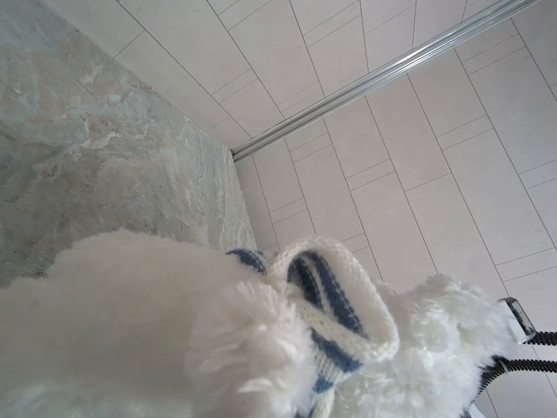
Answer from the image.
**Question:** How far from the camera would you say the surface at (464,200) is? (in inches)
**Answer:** Its depth is about 29.6 inches.

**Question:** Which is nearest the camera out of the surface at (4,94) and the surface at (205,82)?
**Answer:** The nearer one is the surface at (4,94).

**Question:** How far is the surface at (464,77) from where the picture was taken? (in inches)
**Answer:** Around 31.4 inches.

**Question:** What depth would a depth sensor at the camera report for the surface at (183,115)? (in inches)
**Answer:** Roughly 28.4 inches from the viewpoint.

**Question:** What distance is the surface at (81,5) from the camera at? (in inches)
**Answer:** It's roughly 19.0 inches from the lens.

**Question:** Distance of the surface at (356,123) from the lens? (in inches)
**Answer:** About 34.9 inches.

